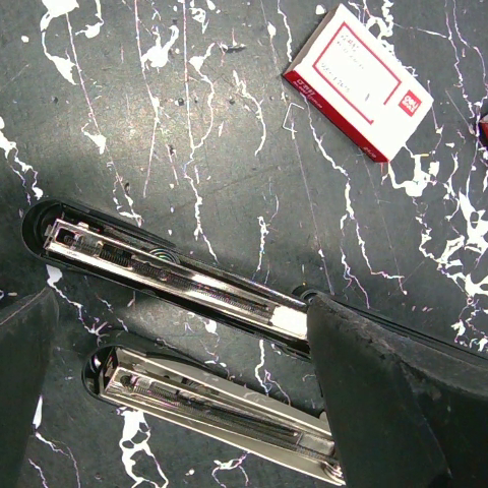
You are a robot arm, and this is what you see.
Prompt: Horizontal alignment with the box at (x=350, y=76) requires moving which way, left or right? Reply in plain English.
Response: Right, judging by the image.

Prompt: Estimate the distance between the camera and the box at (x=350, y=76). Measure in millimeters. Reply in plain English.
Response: I'd say 207 mm.

